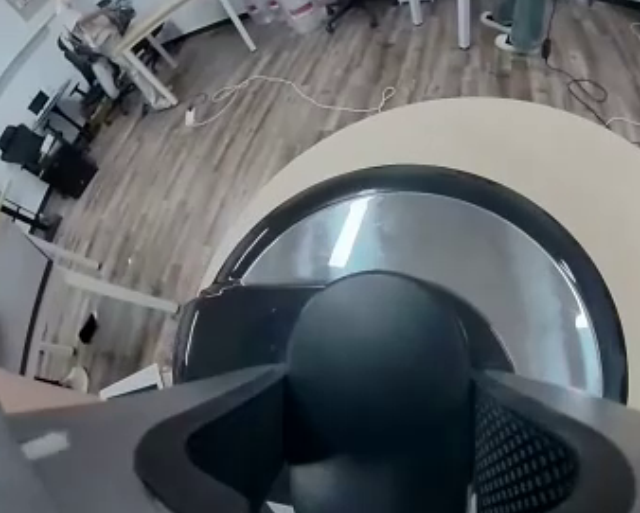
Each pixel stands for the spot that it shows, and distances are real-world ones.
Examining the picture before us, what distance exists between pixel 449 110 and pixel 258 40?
286.3cm

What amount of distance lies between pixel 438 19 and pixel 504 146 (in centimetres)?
209.9

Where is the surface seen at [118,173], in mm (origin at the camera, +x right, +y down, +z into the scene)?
(-2032, -776, 2587)

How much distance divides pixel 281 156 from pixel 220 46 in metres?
2.23

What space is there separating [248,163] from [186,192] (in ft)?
1.77

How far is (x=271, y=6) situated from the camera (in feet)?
7.73

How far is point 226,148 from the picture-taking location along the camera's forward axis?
196.5cm

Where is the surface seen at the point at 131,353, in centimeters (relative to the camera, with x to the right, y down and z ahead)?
(-122.5, 62.1, 171.5)

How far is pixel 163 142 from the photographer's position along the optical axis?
7.849ft

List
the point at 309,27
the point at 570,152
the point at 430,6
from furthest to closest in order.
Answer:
the point at 309,27
the point at 430,6
the point at 570,152

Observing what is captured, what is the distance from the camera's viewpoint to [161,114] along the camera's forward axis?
264.4 centimetres

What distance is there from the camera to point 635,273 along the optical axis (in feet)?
0.87

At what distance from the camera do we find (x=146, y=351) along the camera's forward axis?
1661 millimetres

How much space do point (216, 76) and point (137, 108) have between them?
4.361 feet

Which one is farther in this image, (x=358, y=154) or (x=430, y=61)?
(x=430, y=61)

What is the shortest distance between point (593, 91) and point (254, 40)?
297.5 centimetres

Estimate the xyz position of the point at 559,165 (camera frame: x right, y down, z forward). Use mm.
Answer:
(402, -153, 363)

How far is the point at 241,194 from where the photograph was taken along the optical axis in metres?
1.74

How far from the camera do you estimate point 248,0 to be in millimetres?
2404

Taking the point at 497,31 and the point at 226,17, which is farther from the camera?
the point at 226,17

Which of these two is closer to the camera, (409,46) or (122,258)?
(409,46)

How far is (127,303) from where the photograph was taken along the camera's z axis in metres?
1.87

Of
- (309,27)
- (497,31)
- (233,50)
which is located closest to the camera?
(497,31)
